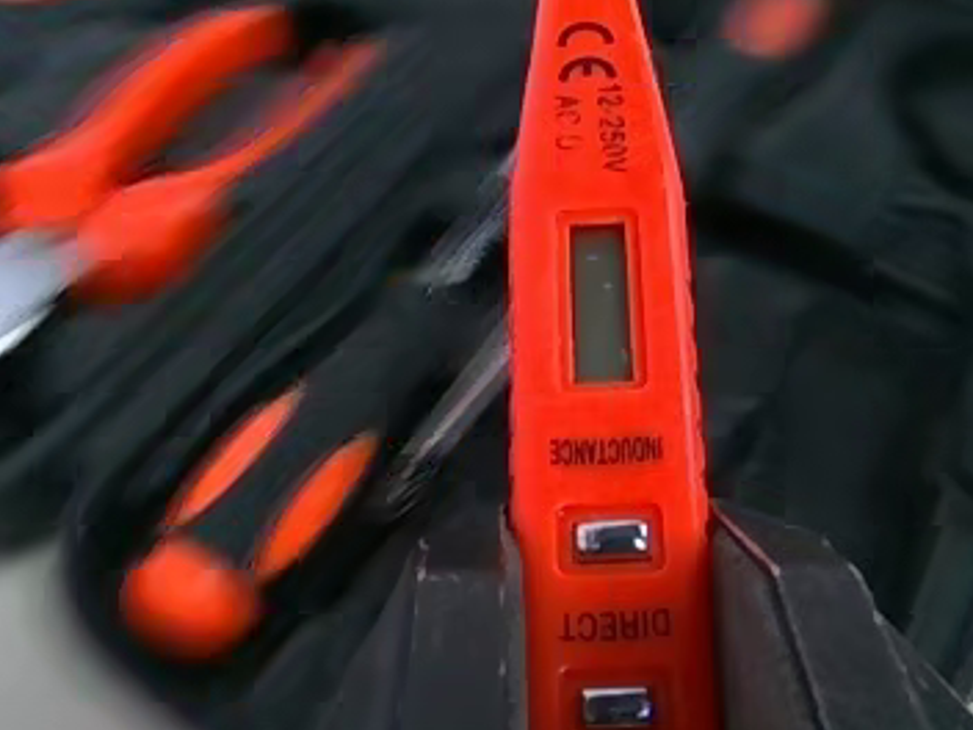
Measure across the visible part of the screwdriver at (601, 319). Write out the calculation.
True size ≈ 1.7 cm
Edges: (510, 325), (692, 315)
Size in pixels = √((692 − 510)² + (325 − 315)²) = 182 px
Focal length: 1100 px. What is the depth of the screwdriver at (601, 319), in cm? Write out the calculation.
Depth = focal length × true size / size in pixels = 1100 × 1.7 / 182 = 10.3 cm
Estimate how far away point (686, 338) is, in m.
0.10
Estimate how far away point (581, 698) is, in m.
0.09
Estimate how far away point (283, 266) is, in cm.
21.0
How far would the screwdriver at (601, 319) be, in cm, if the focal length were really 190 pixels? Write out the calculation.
Depth = focal length × true size / size in pixels = 190 × 1.7 / 182 = 1.8 cm
